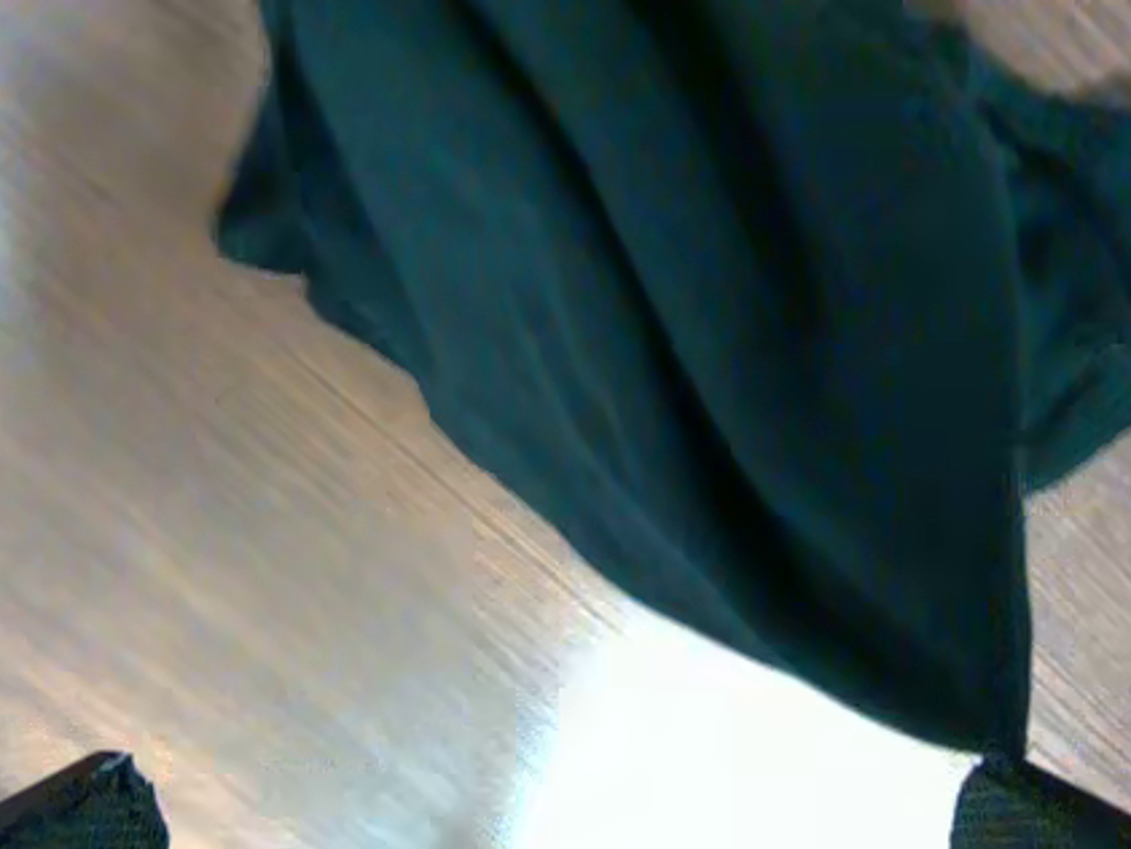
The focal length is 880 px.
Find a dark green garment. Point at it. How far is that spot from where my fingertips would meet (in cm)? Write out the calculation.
Where the fingertips would meet: pixel (548, 802), depth ≈ 9.5 cm
Dark green garment: pixel (753, 264), depth ≈ 27.8 cm
Ahead = object depth - fingertip depth = 27.8 - 9.5 = 18.3 cm
Right of the fingertips ≈ 6.5 cm
Down from the fingertips ≈ -10.4 cm
Straight-line distance = √(ahead² + right² + down²) = √(18.3² + 6.5² + (-10.4)²) = 22.0 cm
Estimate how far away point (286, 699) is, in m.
0.347
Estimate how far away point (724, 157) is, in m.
0.274
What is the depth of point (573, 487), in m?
0.306
